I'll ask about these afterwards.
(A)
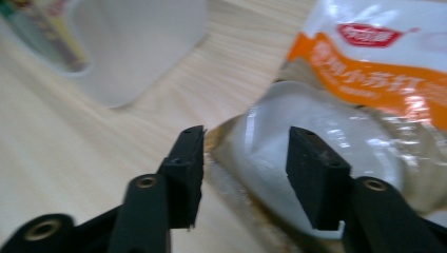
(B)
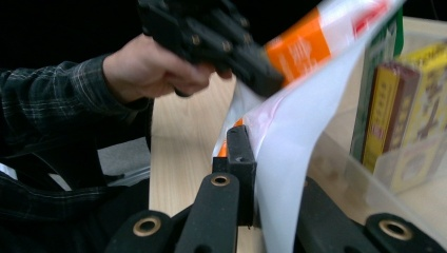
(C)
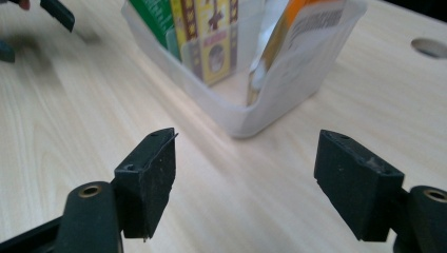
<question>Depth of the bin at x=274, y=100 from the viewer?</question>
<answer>18.2 cm</answer>
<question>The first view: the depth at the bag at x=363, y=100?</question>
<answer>17.0 cm</answer>
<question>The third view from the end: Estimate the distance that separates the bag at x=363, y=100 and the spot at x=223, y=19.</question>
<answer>16.4 cm</answer>
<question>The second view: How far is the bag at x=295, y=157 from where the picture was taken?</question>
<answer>6.5 cm</answer>
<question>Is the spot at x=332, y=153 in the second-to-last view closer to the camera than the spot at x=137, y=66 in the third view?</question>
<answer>yes</answer>
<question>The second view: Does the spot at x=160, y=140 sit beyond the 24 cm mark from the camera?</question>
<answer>yes</answer>
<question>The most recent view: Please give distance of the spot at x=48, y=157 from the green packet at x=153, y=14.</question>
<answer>16.3 cm</answer>
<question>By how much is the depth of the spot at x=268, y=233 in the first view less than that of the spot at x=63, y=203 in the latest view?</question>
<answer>6.7 cm</answer>
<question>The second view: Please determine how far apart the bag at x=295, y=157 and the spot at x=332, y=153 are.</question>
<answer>18.1 cm</answer>
